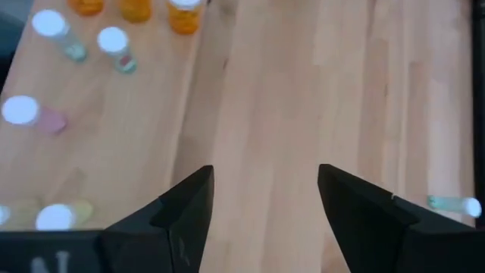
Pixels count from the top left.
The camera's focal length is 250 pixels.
Q: Viewing this photo on a small screen that starts at the top and scrolls down, which of the small yellow bottle at pixel (191, 14) or the white cap at pixel (20, 108) comes into view first?
A: The small yellow bottle.
Q: On which side of the small white-capped bottle at pixel (114, 41), right or left as the camera sees it, should a brace go so it doesn't tip when the gripper pulls it sideways?
A: Right.
Q: Suppose a detector swapped the horizontal pixel positions of the small white-capped bottle at pixel (114, 41) and the white cap at pixel (20, 108), with x growing rightward. Would the x-value it gives the small white-capped bottle at pixel (114, 41) be too small or too large?
A: Too small.
Q: After swapping the small yellow bottle at pixel (191, 14) with the white cap at pixel (20, 108), is the white cap at pixel (20, 108) on the right or left side of the small yellow bottle at pixel (191, 14), as seen by the camera?
A: Right.
